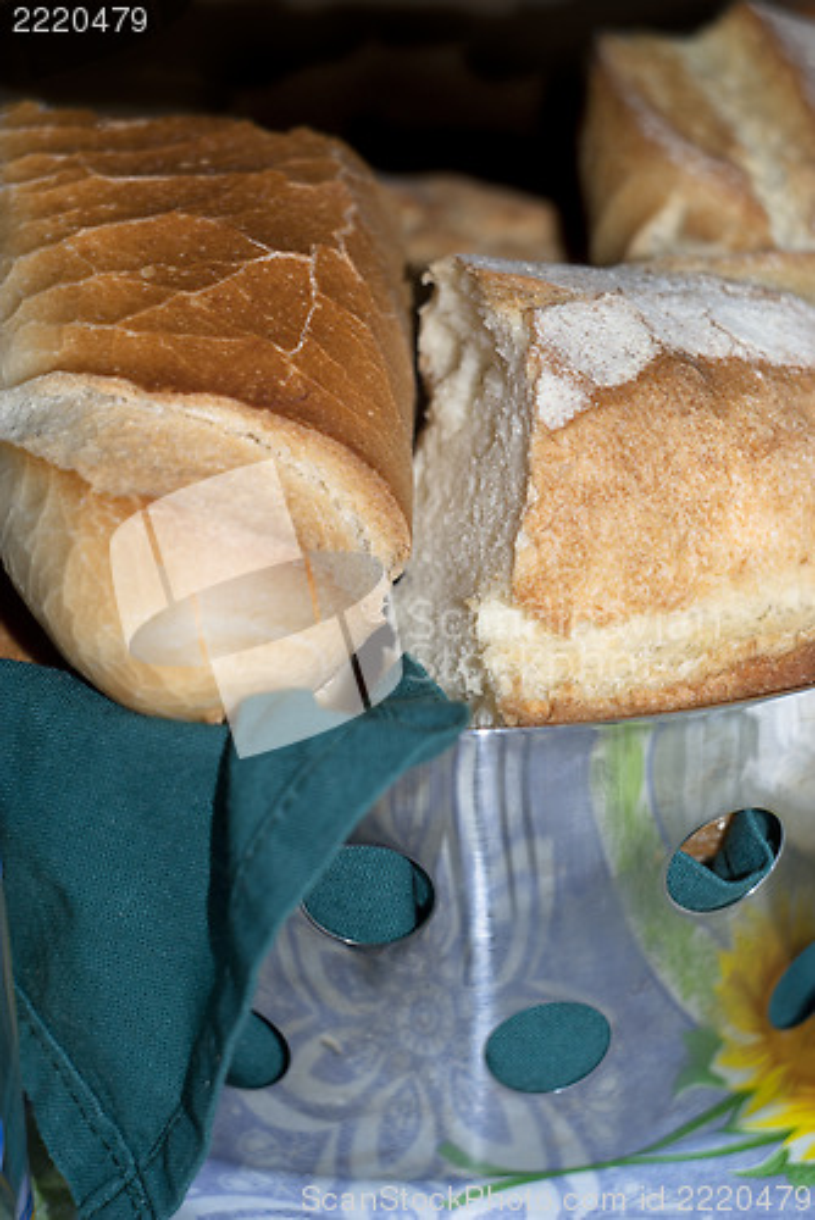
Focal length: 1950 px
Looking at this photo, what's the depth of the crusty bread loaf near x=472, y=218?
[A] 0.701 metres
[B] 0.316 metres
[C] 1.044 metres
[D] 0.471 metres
[A] 0.701 metres
